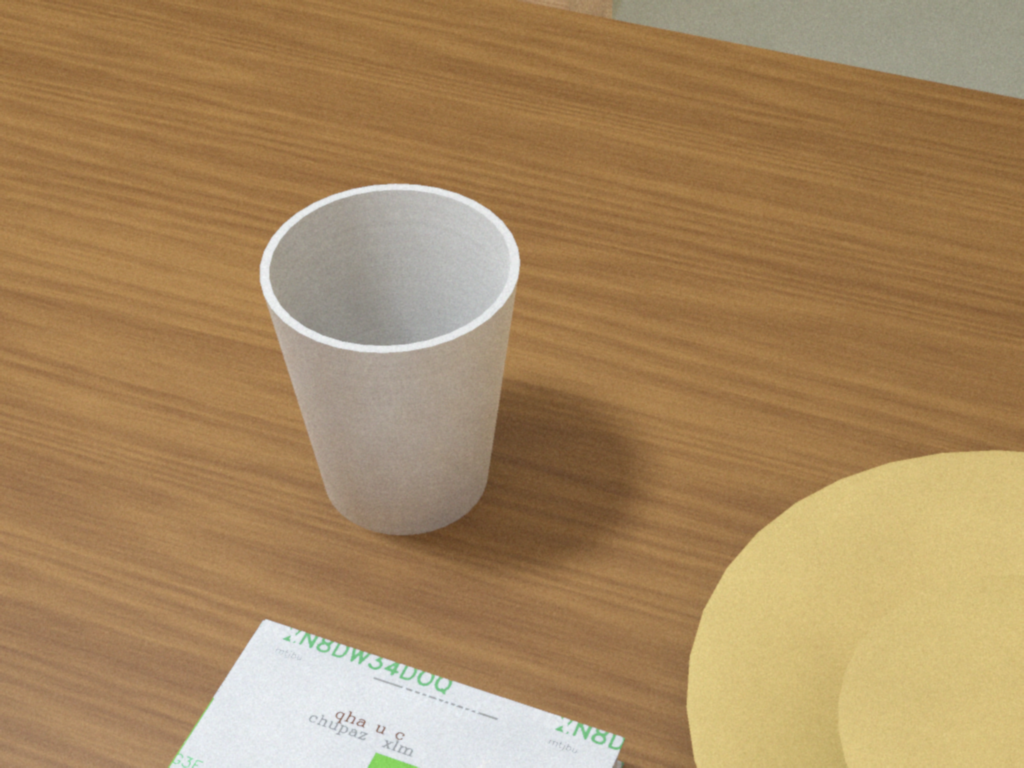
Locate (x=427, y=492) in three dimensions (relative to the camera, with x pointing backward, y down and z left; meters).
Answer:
(-0.669, 0.039, 0.030)

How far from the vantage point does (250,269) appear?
79.6cm

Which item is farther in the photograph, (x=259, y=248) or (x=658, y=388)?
(x=259, y=248)

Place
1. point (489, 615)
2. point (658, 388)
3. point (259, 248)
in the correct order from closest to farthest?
point (489, 615), point (658, 388), point (259, 248)

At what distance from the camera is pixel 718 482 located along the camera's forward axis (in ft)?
2.308

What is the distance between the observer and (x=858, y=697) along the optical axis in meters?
0.626

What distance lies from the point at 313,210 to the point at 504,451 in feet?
0.405

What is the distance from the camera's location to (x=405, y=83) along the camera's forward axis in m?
0.893

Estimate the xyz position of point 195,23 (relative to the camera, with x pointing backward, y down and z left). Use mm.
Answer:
(-933, -179, 157)

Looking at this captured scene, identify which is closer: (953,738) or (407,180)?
(953,738)

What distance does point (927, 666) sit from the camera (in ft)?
2.084

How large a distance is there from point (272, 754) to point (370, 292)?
178 millimetres

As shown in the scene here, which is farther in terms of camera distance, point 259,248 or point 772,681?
point 259,248

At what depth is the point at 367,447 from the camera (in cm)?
64.7

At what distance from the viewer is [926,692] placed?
628 millimetres

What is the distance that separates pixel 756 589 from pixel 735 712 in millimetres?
53

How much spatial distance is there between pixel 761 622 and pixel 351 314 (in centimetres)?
18.7

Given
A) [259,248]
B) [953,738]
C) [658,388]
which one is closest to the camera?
[953,738]

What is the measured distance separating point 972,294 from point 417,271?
0.797 feet

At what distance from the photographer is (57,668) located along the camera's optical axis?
0.645 meters

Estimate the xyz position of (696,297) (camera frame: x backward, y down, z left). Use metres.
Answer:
(-0.779, -0.036, -0.076)

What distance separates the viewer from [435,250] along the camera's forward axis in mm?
679

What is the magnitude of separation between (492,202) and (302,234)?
0.596 feet
